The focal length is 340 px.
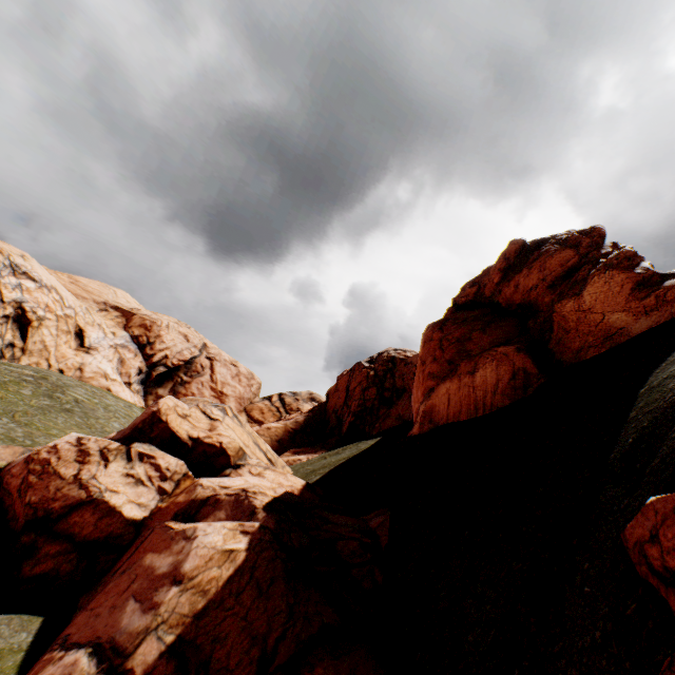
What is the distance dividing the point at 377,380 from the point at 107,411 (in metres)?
26.0

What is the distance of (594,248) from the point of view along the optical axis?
14.1 m

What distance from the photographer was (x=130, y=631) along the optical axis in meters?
6.65

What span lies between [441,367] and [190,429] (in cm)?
1289

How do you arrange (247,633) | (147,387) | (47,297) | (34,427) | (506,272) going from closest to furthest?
1. (247,633)
2. (506,272)
3. (34,427)
4. (47,297)
5. (147,387)

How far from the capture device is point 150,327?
177 feet

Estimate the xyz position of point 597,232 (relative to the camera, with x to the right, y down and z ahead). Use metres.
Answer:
(11.01, -4.44, 14.29)

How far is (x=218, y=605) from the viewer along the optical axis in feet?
23.2

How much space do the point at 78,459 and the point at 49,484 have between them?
1113 millimetres

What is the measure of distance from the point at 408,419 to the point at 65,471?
24974 mm

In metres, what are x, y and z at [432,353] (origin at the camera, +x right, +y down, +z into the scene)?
(5.00, 0.86, 17.69)

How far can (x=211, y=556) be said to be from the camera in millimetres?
7855

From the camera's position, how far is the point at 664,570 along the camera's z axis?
11.9 feet

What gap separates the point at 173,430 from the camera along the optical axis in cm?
1584

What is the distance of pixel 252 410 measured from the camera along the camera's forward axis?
6400 cm

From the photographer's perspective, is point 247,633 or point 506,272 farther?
point 506,272

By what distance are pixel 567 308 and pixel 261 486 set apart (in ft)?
43.4

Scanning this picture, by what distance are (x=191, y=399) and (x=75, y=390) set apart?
18.1 m

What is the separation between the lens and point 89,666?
622 centimetres

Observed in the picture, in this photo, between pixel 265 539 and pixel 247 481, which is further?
pixel 247 481

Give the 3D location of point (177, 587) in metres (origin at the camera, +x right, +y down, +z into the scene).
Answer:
(-3.41, 5.35, 7.21)

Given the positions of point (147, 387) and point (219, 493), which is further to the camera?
point (147, 387)

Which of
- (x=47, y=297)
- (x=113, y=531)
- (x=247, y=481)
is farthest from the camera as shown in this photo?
(x=47, y=297)
